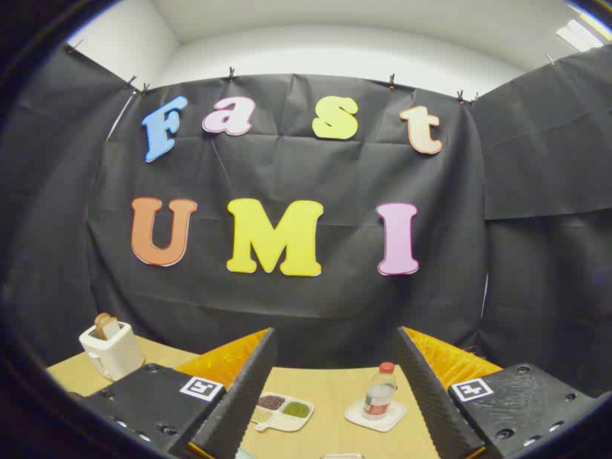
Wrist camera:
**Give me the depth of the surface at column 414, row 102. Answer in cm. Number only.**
97.9

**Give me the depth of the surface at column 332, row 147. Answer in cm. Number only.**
90.3

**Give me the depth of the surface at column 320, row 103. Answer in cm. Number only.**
94.5

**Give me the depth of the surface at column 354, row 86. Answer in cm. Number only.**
97.8

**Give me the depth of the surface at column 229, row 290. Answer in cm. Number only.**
79.9

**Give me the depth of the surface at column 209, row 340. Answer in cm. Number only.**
76.5

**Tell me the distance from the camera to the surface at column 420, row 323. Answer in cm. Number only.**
82.6

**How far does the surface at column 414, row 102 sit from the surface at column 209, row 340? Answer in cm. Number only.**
155.9

